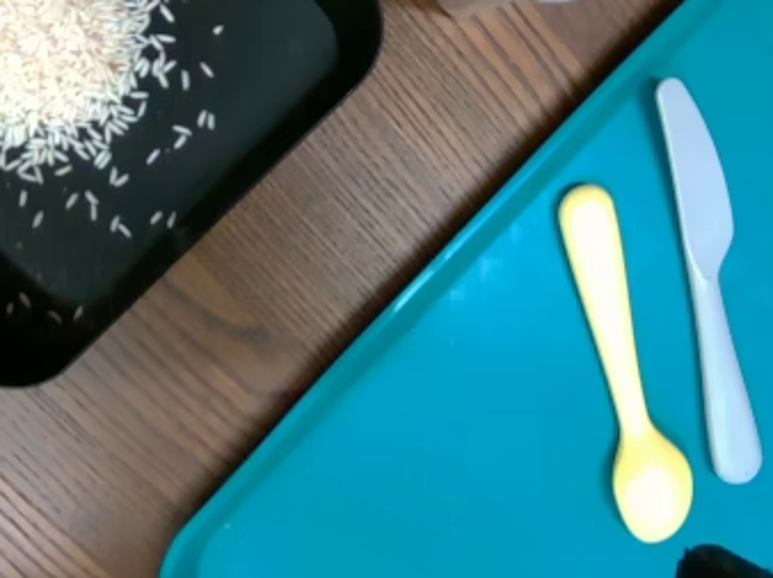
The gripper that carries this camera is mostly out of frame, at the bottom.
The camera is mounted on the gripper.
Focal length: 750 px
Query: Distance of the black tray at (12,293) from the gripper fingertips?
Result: about 0.22 meters
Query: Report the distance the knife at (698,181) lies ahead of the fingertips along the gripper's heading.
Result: about 0.22 meters
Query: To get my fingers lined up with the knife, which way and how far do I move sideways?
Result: right: 0.15 meters
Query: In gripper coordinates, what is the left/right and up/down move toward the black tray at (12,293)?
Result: left: 0.12 meters, then down: 0.05 meters
